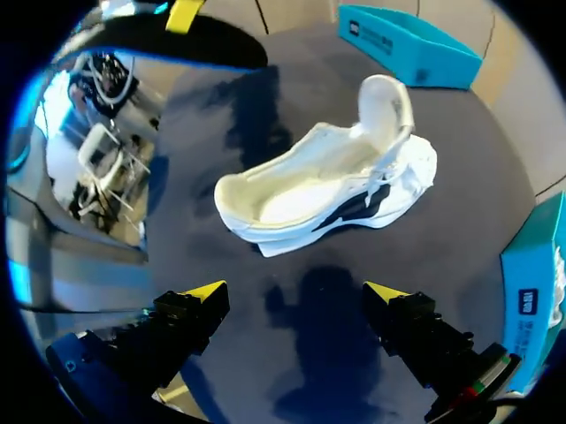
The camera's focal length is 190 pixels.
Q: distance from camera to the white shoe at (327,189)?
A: roughly 236 mm
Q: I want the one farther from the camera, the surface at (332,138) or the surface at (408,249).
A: the surface at (408,249)
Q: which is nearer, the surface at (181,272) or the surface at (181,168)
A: the surface at (181,272)
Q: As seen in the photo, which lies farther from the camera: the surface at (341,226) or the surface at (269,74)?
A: the surface at (269,74)
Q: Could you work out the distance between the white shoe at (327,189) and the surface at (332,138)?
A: roughly 84 mm
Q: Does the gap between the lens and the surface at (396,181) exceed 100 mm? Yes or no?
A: yes
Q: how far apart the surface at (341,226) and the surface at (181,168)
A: roughly 323 mm
